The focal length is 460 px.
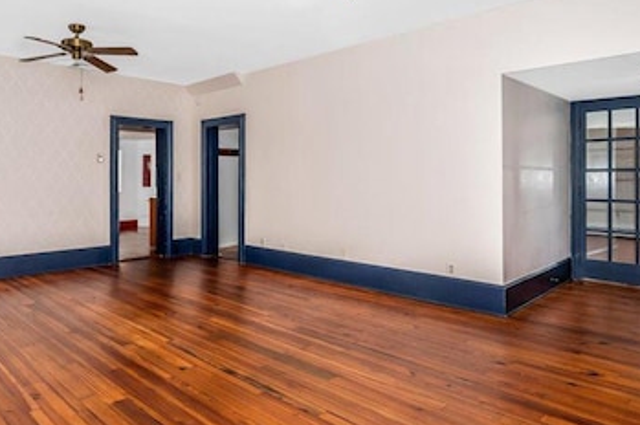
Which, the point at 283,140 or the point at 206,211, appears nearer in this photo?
the point at 283,140

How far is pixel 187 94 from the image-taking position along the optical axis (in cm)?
738

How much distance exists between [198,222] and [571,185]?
5273 millimetres

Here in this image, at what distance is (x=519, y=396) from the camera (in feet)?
10.0

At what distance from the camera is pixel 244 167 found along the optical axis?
675cm

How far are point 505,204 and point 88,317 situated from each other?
13.0 ft

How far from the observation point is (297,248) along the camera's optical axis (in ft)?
20.3

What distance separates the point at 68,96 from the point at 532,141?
5696 mm

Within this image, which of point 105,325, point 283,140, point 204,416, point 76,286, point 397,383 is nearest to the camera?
point 204,416

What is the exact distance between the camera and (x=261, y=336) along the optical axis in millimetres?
3764

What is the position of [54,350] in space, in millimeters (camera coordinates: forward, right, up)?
(3199, -1965, -1016)

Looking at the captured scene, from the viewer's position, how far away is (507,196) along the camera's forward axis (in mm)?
4737

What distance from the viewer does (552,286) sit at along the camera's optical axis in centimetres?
596

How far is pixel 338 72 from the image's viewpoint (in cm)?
562

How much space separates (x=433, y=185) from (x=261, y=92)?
9.31 feet

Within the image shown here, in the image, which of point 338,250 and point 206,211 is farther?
point 206,211

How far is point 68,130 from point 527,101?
18.2 feet

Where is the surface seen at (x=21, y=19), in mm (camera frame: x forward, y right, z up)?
(3907, -2895, 1867)

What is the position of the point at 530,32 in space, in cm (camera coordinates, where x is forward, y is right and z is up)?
(432, 178, 160)

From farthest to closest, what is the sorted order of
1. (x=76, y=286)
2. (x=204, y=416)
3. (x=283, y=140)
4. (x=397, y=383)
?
(x=283, y=140) → (x=76, y=286) → (x=397, y=383) → (x=204, y=416)

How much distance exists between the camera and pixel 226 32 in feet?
15.4

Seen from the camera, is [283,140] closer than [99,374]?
No

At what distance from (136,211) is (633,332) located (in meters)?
9.85
